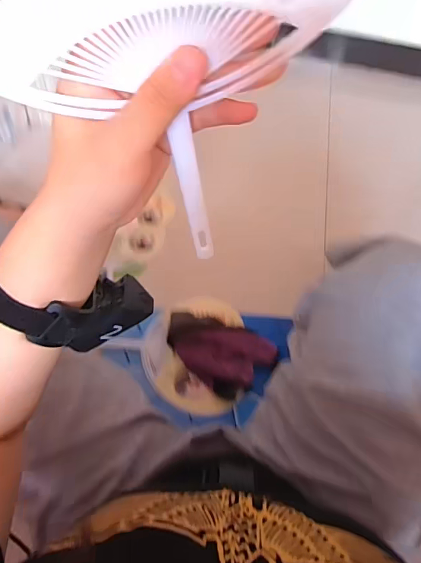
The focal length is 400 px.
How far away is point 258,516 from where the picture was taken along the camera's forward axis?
27.1 cm

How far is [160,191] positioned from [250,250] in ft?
0.93

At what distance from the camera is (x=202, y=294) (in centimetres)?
108.9

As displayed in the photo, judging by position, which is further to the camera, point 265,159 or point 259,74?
point 265,159

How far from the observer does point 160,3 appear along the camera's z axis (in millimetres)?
159

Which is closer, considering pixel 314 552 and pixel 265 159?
pixel 314 552

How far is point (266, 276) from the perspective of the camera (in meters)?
1.08

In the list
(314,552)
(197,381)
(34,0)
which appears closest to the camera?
(34,0)

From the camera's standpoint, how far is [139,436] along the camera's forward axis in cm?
48.9

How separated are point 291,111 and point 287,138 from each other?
0.06 m

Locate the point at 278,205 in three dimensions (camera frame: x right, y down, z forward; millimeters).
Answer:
(175, -194, 1030)

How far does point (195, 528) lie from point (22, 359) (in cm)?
16.2

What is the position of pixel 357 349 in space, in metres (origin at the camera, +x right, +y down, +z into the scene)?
(0.140, 0.064, 0.386)

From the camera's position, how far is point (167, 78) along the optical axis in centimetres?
17.3

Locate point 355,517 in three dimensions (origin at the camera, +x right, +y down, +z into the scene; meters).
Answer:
(0.142, 0.230, 0.401)

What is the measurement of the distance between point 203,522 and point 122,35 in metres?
0.27

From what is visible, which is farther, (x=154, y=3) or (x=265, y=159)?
(x=265, y=159)

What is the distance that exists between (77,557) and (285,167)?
88.1cm

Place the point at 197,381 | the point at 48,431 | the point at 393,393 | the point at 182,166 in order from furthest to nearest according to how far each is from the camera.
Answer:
1. the point at 197,381
2. the point at 48,431
3. the point at 393,393
4. the point at 182,166

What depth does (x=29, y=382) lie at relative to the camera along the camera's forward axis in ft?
0.98

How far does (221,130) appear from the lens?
3.173 feet

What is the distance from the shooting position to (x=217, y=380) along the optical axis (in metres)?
0.72

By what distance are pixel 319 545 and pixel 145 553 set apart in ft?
0.70
